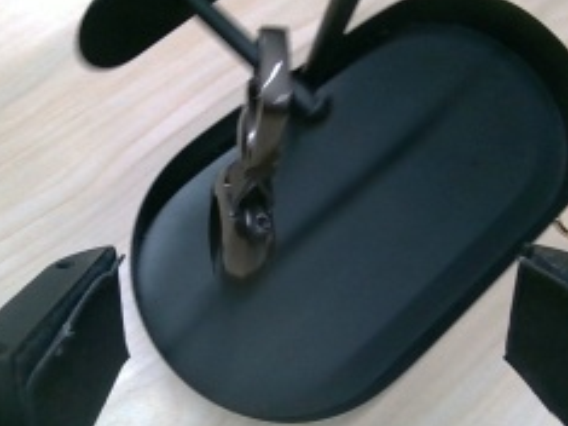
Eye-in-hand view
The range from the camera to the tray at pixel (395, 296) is 283 millimetres.
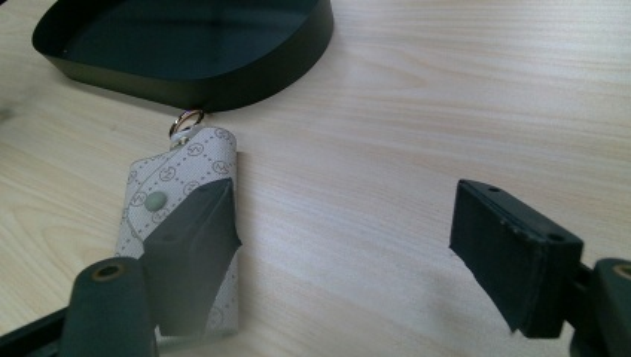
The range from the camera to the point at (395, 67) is 203 millimetres.
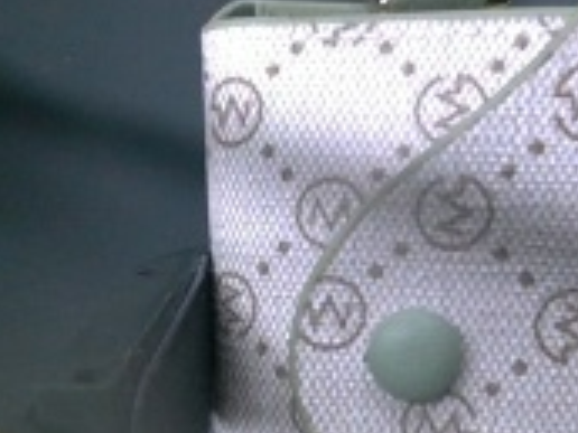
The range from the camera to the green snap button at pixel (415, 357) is 78 millimetres.
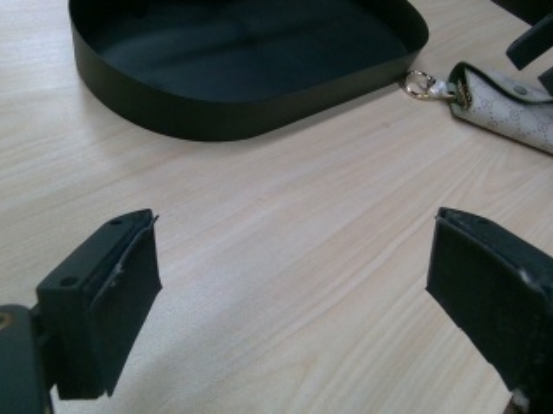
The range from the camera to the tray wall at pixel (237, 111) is 198 millimetres.
